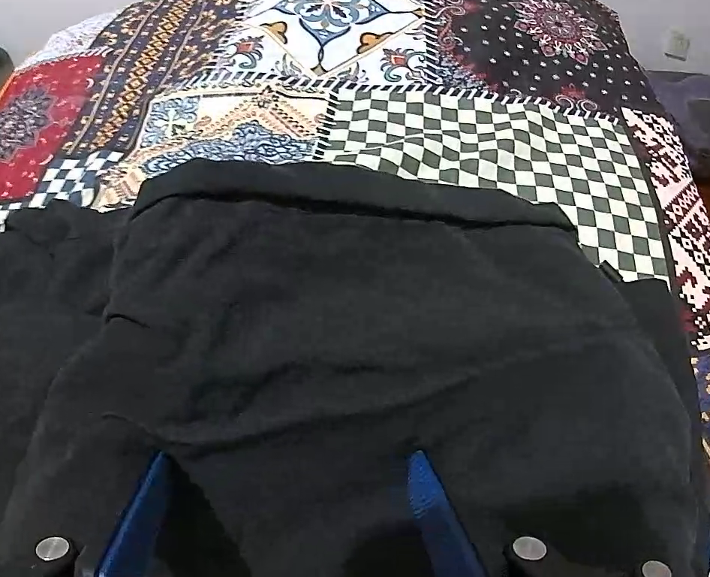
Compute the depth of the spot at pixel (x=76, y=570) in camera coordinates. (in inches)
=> about 2.2 inches
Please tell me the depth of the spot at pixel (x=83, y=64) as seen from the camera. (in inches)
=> about 16.7 inches
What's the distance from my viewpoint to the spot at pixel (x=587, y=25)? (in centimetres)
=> about 41.3 centimetres
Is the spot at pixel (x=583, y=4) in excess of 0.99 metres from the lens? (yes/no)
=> no
